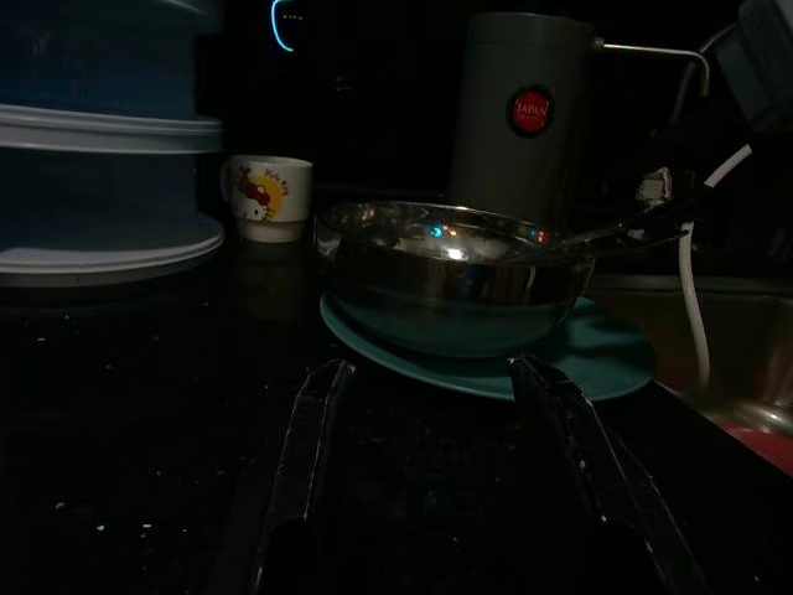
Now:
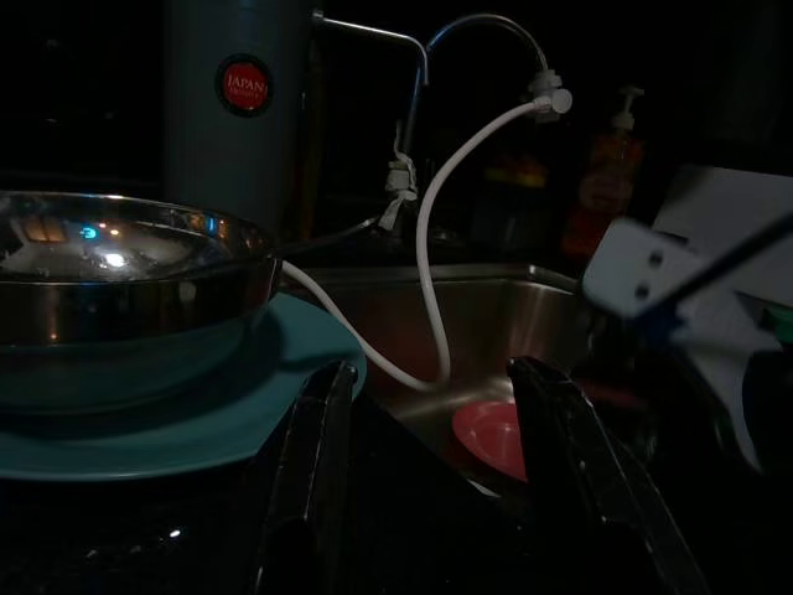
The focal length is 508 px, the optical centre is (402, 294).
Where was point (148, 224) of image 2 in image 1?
[481, 229]
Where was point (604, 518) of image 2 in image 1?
on the gripper
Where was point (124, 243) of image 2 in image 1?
[460, 241]
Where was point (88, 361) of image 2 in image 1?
[476, 322]
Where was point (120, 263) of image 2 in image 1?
[458, 255]
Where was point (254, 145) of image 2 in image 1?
[532, 162]
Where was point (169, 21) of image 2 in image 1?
[471, 63]
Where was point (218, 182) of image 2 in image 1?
[498, 194]
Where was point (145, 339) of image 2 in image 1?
[514, 309]
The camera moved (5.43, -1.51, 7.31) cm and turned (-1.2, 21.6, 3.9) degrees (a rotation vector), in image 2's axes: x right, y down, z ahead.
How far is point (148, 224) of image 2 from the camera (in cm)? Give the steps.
In image 1: (481, 229)
Lens distortion: small
Corrected for the turn = (481, 229) rotated by (1.2, -21.6, -3.9) degrees = (282, 218)
Shift in x = 282 − 148 = 134 px
Pixels from centre = 282 − 402 = -120 px
Depth = (focal length × move right − pixels from centre × move ahead) / shift = (508 × 5.43 − (-120) × 7.31) / 134 = (2758.44 − (-877.2)) / 134 = 3635.64 / 134 = 27.1 cm
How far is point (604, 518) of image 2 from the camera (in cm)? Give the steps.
In image 1: it moves with the camera, so can't triangulate
Estimated depth ≈ 6.6 cm
